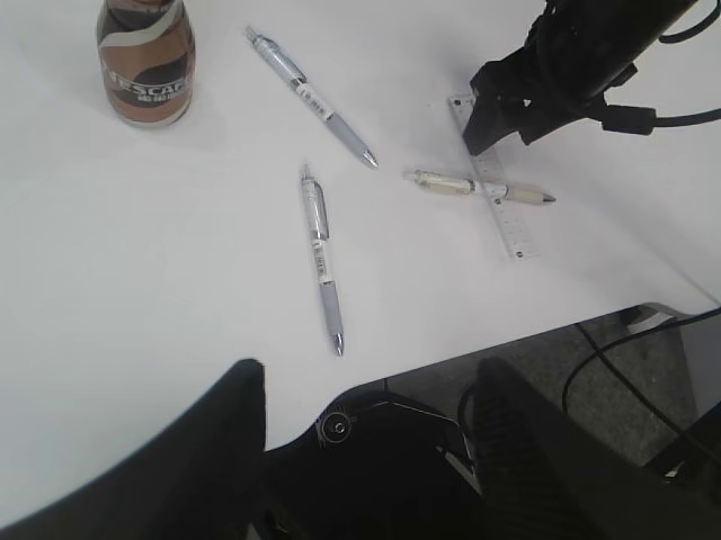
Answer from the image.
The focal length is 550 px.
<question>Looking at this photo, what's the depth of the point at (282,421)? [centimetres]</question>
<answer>38.8</answer>
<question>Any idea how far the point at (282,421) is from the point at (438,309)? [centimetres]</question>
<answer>15.1</answer>
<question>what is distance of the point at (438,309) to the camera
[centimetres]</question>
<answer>44.9</answer>
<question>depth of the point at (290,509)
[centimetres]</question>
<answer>82.9</answer>
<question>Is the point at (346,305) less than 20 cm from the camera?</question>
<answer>no</answer>
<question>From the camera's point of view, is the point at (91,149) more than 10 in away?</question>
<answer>yes</answer>
